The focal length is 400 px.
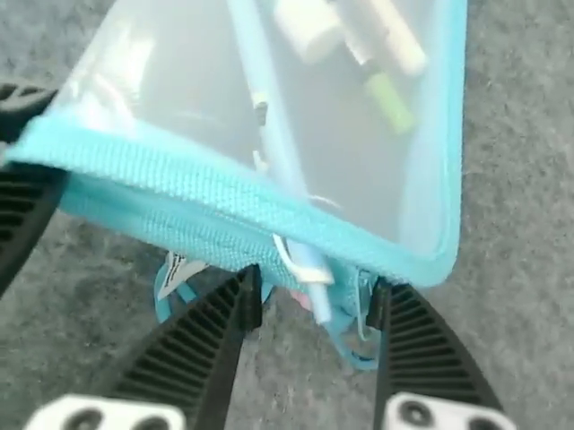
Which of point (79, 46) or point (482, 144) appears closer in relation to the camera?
point (79, 46)

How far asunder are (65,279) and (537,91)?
0.815ft

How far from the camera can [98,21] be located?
0.186m

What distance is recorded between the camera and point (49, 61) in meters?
0.183

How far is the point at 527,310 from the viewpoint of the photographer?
210mm

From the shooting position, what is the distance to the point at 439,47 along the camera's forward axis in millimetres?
193

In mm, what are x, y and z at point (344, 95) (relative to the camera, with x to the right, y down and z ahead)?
(32, -77, 260)

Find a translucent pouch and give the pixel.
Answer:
(225, 90)

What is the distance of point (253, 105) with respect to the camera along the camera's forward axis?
0.694 ft

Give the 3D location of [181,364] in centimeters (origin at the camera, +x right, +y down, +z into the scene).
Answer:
(-2.5, 3.2, 8.9)

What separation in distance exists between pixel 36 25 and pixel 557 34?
0.845ft

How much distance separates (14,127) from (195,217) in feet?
0.179

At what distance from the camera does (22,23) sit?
183 mm

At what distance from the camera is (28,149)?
0.099 meters

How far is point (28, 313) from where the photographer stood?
0.593 feet

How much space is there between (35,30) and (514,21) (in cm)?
23.4

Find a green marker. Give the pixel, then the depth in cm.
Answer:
(390, 99), 26.9 cm

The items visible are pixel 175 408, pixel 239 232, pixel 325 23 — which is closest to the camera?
pixel 175 408

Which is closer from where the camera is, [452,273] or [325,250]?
[325,250]
